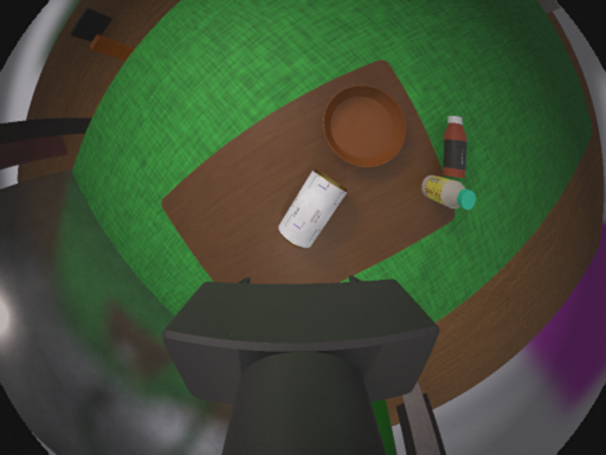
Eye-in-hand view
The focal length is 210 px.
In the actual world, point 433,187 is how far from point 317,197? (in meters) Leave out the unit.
0.21
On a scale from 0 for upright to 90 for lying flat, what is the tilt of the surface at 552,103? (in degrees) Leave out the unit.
90
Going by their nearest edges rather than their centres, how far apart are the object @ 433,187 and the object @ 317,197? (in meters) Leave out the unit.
0.16
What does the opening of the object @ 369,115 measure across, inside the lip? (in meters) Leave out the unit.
0.14
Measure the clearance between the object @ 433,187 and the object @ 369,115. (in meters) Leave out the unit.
0.08
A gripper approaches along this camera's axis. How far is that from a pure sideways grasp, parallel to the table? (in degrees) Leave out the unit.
71
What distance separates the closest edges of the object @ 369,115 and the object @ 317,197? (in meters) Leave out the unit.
0.04
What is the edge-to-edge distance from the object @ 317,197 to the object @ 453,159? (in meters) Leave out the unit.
0.20
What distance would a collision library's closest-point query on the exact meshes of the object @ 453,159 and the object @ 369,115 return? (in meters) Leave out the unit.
0.09
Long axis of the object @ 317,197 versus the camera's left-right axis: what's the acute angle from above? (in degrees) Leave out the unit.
59
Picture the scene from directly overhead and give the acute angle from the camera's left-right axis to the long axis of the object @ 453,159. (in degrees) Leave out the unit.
88
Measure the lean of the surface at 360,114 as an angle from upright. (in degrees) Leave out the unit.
90
